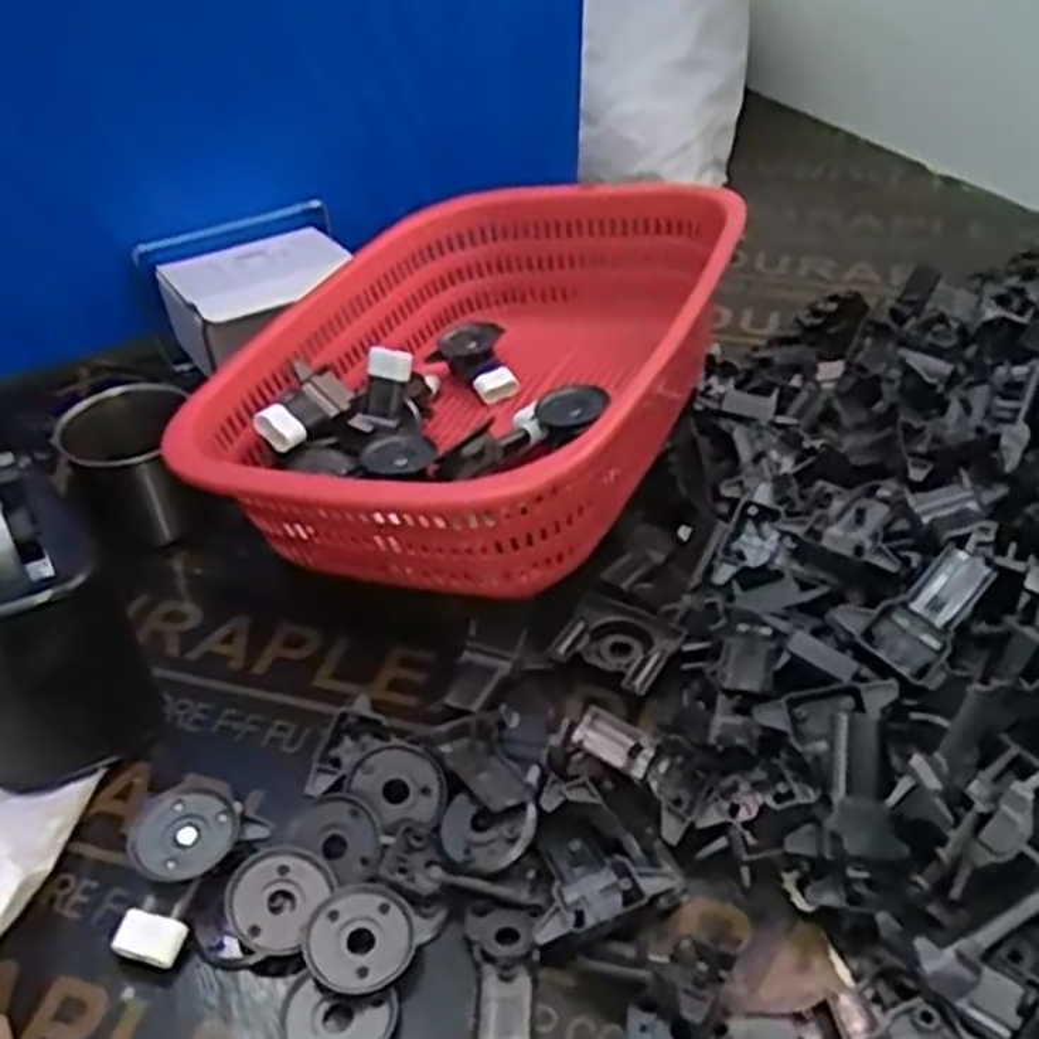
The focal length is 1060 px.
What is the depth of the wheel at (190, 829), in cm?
43.5
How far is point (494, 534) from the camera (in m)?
0.554
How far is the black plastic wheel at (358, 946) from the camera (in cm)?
41.2
